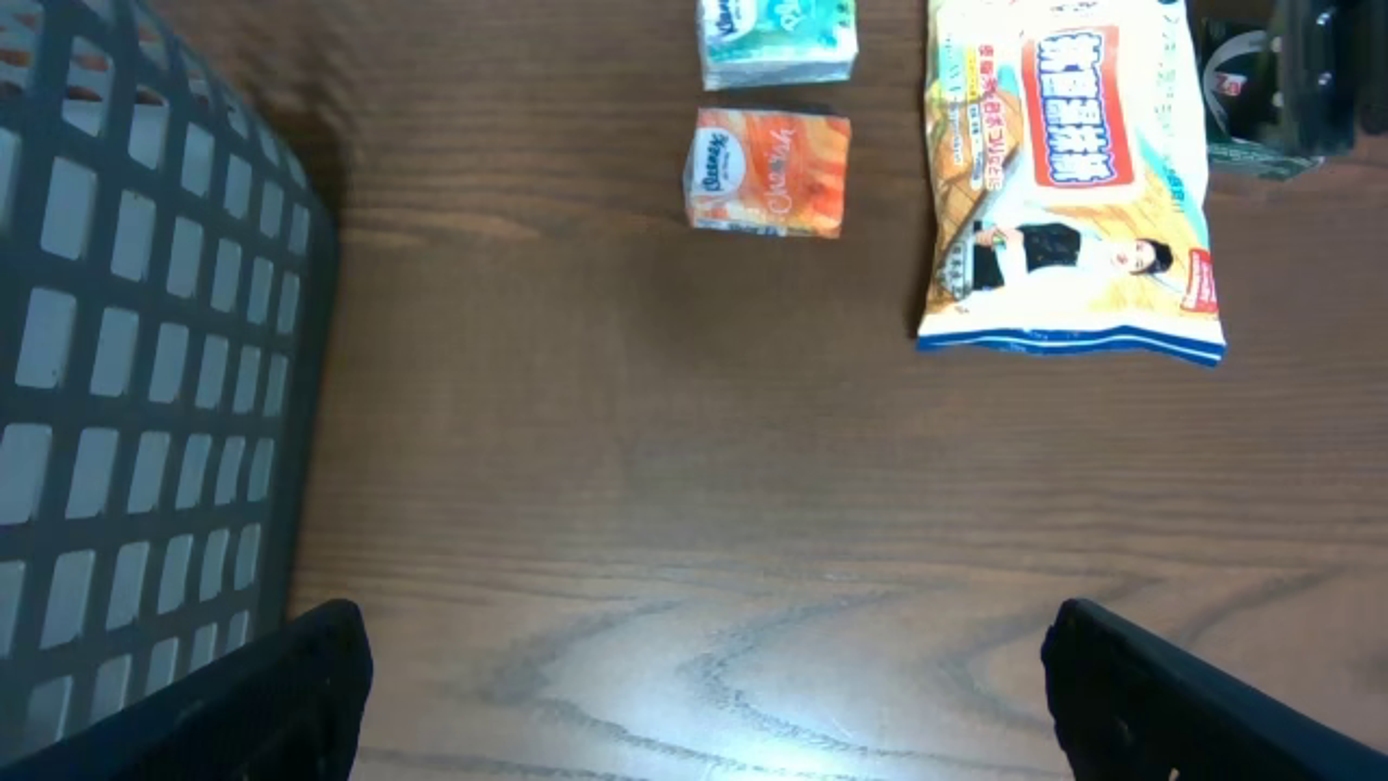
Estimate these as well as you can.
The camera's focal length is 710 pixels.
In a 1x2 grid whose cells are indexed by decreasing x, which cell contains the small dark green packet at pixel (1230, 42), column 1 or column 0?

column 0

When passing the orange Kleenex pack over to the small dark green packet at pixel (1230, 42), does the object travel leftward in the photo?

no

